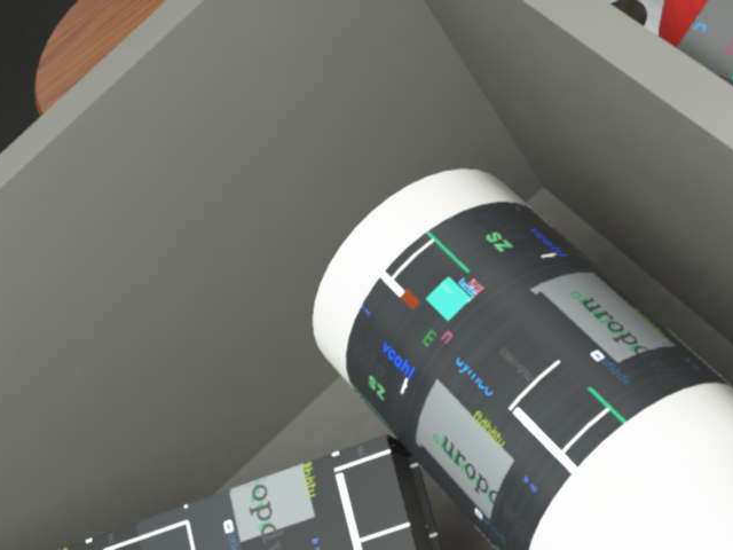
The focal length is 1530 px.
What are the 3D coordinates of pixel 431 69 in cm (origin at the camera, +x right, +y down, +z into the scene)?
(2.1, -6.7, 49.7)

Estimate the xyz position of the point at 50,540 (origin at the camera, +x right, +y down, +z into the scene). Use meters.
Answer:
(-0.108, 0.091, 0.523)

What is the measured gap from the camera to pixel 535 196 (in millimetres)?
561

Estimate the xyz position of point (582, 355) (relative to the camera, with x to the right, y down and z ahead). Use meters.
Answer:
(0.047, 0.018, 0.336)

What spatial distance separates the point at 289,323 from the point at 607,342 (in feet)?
0.676

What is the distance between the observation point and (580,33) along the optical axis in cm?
36.5

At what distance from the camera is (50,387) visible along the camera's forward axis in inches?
19.05

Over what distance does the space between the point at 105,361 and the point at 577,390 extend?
0.206 meters

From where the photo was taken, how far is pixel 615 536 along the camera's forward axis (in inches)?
12.41

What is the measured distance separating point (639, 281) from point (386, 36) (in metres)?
0.124

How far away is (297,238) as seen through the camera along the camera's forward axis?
0.507 m

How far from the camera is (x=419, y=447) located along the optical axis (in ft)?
1.183

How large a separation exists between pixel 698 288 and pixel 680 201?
0.075 m

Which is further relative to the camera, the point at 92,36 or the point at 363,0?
the point at 92,36

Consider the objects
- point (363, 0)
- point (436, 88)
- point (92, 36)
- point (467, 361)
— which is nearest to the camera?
point (467, 361)

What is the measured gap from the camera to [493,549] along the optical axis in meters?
0.496

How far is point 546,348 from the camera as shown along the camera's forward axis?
0.338 m

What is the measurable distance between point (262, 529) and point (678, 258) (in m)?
0.163

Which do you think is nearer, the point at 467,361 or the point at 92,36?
the point at 467,361

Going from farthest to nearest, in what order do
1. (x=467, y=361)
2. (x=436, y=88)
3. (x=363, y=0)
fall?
(x=436, y=88), (x=363, y=0), (x=467, y=361)

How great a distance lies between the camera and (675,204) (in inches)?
16.23

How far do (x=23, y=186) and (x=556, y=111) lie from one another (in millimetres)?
155
